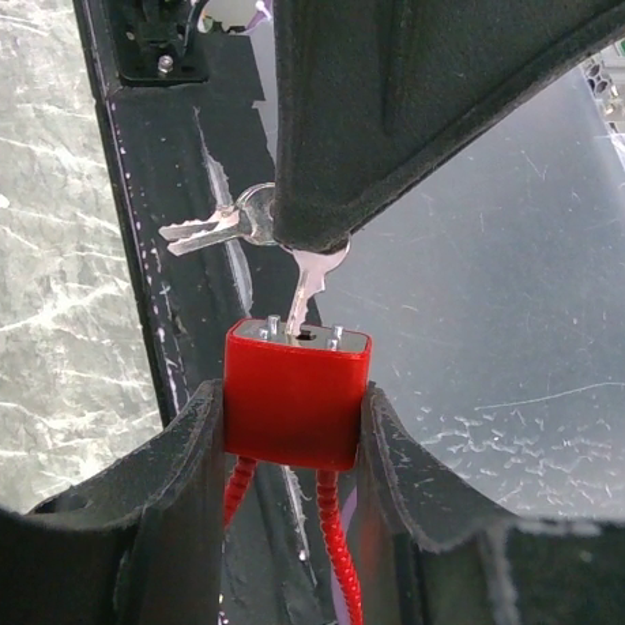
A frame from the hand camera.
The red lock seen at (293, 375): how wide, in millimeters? 31 millimeters, roughly.
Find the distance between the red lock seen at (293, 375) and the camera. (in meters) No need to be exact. 0.13 meters, roughly.
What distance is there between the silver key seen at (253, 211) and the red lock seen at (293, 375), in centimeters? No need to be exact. About 4 centimeters, straight-line.
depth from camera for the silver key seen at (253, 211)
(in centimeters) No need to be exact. Roughly 14 centimeters from the viewpoint.
